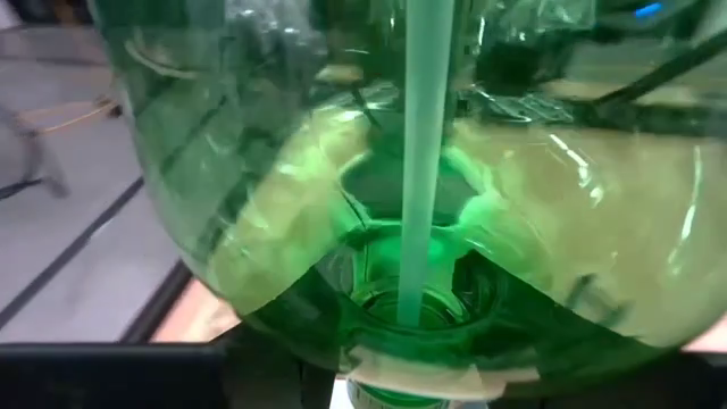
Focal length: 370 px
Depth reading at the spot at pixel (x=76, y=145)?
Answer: 7.1 ft
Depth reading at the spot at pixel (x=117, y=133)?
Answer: 7.3 ft
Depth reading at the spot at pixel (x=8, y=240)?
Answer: 5.4 ft
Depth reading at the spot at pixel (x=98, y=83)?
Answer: 9.0 ft
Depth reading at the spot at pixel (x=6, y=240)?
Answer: 5.4 ft
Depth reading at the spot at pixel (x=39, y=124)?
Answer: 7.7 ft
